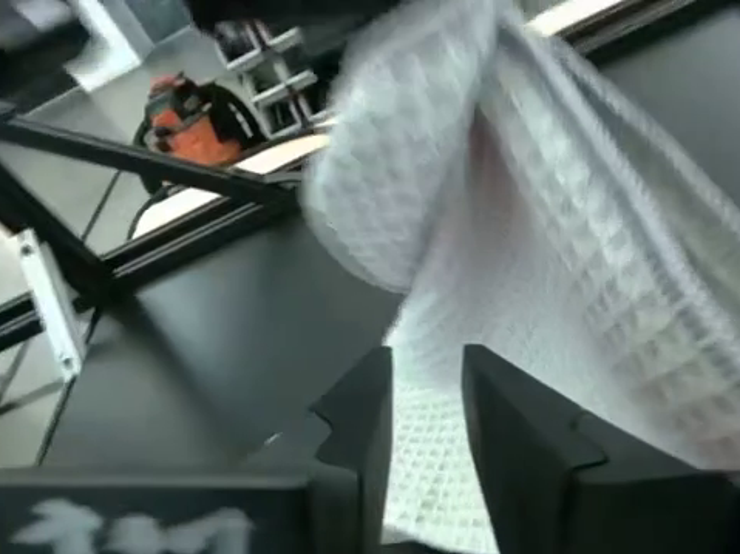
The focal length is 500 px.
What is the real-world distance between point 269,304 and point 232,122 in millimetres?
2201

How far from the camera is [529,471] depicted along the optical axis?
70 millimetres

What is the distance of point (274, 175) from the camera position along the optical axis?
1.720ft

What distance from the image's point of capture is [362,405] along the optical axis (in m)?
0.075

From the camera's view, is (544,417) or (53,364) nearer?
(544,417)

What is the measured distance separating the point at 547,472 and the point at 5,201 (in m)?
0.544

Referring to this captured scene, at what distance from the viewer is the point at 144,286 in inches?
21.32

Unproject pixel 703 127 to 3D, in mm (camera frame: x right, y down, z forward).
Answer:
(251, -113, 370)

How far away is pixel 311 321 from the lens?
15.45 inches

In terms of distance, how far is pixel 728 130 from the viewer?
357 millimetres

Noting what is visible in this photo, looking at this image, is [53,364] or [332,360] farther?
[53,364]

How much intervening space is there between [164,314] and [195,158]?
207.7 cm

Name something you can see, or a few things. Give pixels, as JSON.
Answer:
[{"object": "weave", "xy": [578, 232]}]

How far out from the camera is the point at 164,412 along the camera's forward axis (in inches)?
14.99

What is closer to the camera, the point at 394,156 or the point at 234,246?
the point at 394,156

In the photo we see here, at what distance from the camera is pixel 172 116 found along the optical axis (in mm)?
2311

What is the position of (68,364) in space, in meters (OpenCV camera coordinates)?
(-0.285, 0.083, 0.475)

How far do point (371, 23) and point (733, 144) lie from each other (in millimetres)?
336
